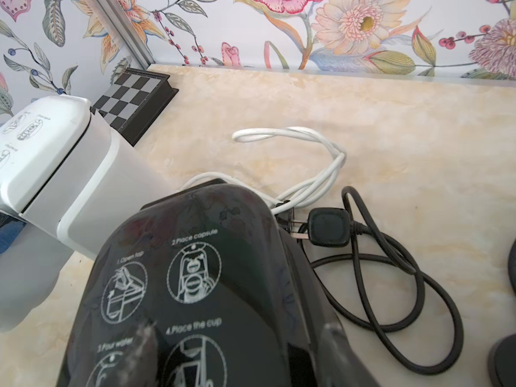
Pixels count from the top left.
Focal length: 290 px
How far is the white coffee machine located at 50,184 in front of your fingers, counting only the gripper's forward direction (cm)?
Roughly 13.3 centimeters
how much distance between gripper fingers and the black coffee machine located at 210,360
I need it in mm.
Roughly 13 millimeters
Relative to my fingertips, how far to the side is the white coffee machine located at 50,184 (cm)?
14.2 centimeters left
